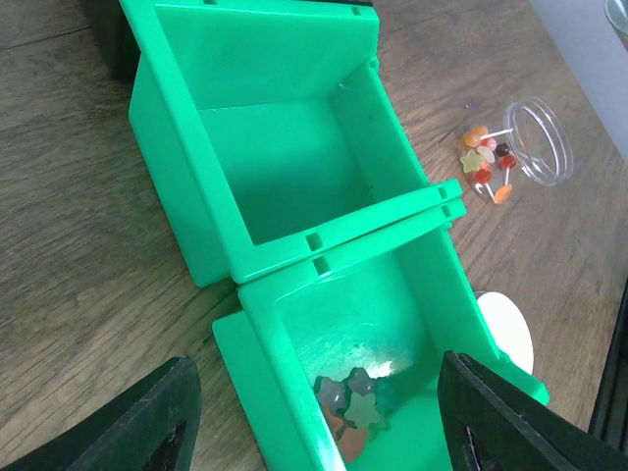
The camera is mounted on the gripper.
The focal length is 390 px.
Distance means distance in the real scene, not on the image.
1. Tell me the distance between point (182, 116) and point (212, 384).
13.0 cm
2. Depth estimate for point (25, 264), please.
16.6 cm
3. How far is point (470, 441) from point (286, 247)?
8.7 cm
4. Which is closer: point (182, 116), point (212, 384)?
point (182, 116)
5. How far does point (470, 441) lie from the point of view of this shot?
7.9 cm
